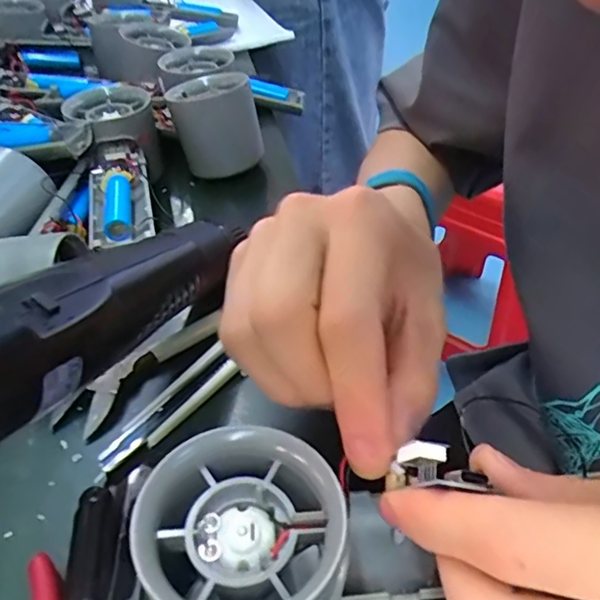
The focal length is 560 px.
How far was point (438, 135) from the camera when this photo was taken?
1.109 feet

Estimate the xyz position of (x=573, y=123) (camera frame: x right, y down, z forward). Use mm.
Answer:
(126, -81, 259)

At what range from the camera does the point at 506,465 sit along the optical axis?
149 mm

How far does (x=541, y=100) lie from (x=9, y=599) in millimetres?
302

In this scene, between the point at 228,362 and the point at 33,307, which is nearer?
the point at 33,307

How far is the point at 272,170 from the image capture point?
420mm

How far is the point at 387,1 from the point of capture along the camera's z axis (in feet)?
2.571

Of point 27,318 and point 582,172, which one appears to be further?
point 582,172

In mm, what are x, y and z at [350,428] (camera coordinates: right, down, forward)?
(14, 37, 162)

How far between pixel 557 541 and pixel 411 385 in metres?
0.064

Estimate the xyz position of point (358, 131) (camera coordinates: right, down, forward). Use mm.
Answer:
(89, -253, 849)

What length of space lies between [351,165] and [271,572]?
0.780 m

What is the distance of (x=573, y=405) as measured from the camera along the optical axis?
28.0cm

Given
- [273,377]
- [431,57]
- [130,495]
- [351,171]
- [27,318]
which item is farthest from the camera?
[351,171]

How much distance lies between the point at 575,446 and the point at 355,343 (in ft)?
0.618

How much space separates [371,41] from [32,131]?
544 mm

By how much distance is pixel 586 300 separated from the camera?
274mm

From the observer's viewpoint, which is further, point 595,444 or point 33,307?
point 595,444

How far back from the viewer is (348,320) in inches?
6.21

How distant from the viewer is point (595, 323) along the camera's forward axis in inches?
10.76

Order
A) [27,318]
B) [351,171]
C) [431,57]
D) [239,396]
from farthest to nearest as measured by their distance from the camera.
[351,171], [431,57], [239,396], [27,318]

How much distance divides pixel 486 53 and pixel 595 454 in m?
0.213

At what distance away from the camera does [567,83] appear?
0.844 feet
